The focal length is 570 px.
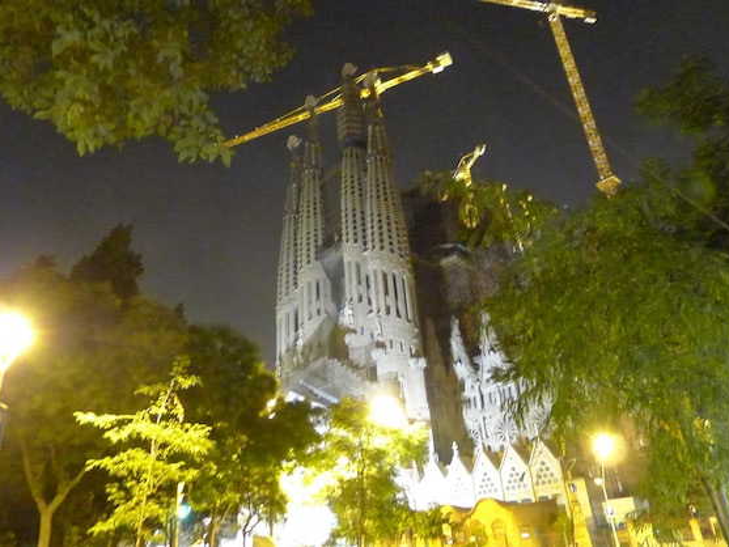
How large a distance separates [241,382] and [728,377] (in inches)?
642

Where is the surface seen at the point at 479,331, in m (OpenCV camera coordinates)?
(1.74, 0.88, 8.71)

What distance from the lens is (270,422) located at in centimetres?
2013

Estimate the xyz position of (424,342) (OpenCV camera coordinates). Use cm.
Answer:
(629, 719, 6021)

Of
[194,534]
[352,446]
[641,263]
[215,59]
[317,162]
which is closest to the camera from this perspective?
[215,59]

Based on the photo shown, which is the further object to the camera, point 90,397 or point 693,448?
point 90,397

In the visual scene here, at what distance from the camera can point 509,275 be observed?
8.61m

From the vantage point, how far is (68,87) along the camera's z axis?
4847 millimetres

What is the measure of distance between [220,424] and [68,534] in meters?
6.61

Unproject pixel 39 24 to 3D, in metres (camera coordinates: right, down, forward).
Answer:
(-2.88, -2.21, 5.07)

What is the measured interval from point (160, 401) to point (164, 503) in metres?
3.26

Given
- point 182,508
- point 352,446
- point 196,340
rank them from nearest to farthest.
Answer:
point 182,508
point 352,446
point 196,340

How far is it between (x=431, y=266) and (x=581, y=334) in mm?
59111

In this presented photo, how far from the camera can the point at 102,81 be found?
212 inches

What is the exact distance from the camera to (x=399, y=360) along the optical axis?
2091 inches

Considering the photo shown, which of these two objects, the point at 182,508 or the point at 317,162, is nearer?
the point at 182,508

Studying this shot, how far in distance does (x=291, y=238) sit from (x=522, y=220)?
61.6 metres

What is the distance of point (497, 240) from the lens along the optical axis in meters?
9.44

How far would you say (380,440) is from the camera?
17617 millimetres

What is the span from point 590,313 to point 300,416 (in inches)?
582

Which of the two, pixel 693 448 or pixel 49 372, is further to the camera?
pixel 49 372

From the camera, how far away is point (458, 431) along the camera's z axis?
54304 mm

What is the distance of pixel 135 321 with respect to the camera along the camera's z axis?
17.5 metres
